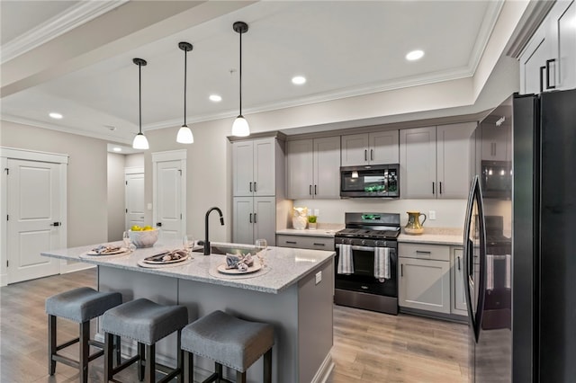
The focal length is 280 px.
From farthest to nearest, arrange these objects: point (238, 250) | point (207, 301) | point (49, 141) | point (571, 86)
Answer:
1. point (49, 141)
2. point (238, 250)
3. point (207, 301)
4. point (571, 86)

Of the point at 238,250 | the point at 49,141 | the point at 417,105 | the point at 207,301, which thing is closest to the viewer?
the point at 207,301

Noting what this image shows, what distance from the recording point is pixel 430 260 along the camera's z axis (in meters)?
3.28

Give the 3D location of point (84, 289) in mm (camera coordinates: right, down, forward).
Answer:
(-1728, 836, 2373)

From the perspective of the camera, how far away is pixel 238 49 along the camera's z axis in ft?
8.60

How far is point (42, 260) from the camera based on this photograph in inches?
198

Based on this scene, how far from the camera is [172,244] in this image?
2820 mm

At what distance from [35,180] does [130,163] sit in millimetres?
3159

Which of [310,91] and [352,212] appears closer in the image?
[310,91]

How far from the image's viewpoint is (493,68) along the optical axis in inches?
84.6

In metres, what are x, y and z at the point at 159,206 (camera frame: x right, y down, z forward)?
(-2.38, 0.28, 5.18)

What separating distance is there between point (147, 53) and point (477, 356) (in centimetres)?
341

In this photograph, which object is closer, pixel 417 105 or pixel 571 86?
pixel 571 86

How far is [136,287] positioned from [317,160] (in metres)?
2.84

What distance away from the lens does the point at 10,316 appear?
11.0ft

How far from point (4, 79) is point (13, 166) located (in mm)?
2745

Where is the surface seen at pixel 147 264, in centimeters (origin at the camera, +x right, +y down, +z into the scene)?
(-98, 51, 195)

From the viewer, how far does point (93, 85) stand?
3.50 metres

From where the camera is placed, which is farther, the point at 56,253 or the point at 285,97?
the point at 285,97

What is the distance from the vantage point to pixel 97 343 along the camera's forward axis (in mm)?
2244

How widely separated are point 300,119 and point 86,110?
3.38 metres

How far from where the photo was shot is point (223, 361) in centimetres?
157

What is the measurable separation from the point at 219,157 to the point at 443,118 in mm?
3283
